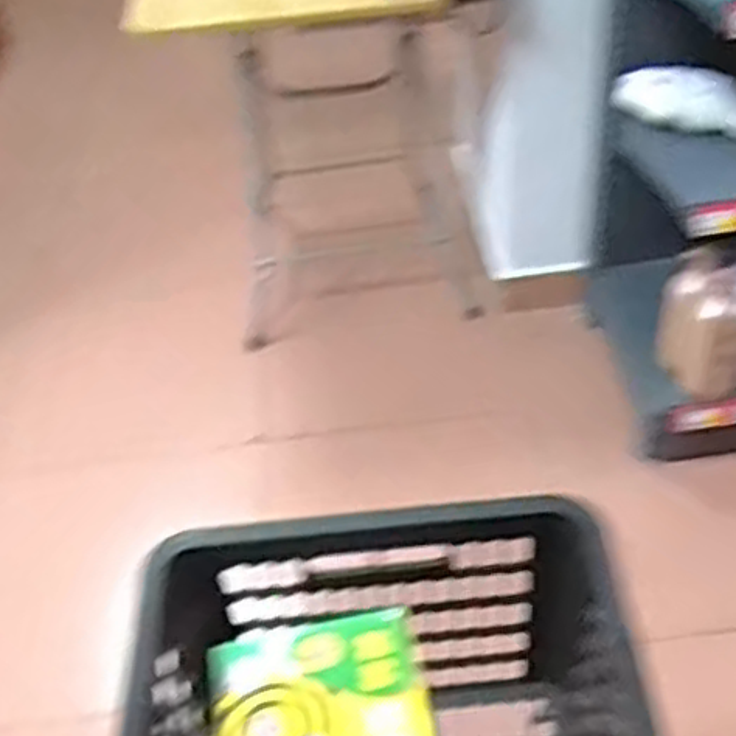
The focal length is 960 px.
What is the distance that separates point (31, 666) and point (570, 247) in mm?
1226

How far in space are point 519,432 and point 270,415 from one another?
1.494ft

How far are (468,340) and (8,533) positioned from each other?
91.6cm

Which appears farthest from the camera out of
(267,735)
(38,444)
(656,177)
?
(38,444)

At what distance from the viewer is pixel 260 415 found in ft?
5.841

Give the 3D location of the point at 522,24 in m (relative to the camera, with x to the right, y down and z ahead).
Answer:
(0.276, -0.616, 1.684)

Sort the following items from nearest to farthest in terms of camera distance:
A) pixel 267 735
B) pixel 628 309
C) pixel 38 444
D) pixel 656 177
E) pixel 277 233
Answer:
pixel 267 735
pixel 656 177
pixel 628 309
pixel 38 444
pixel 277 233

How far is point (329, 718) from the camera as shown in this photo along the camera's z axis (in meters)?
0.637

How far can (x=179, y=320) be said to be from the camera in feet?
6.540

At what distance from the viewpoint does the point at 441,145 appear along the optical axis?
2165mm

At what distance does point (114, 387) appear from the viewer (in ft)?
6.289

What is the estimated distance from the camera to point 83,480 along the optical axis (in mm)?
1783

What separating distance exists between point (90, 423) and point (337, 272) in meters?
0.585

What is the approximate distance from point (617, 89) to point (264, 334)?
2.749 ft

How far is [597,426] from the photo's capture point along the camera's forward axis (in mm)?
1698

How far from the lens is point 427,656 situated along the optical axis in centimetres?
85.2

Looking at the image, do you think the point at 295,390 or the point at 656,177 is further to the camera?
the point at 295,390

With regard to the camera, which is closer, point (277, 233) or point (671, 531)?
point (671, 531)

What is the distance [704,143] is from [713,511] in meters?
0.610

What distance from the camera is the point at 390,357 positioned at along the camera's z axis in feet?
6.133

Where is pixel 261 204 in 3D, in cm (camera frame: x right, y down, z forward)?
(-23.6, -36.4, 212.4)

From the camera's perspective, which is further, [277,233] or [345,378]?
[277,233]

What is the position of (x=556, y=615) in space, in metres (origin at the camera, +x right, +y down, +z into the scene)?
(0.152, 0.199, 0.772)
